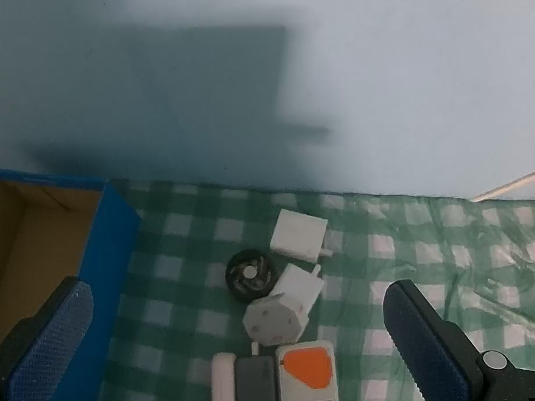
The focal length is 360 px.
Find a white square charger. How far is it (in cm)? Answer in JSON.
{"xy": [298, 235], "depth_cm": 40.3}
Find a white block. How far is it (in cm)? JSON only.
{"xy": [224, 385], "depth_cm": 32.5}
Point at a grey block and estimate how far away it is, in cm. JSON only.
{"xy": [255, 386], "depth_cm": 31.9}
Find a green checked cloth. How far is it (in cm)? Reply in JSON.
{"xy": [426, 272], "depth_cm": 38.0}
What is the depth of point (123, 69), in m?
0.31
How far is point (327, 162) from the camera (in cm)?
39.5
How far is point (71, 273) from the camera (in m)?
0.45
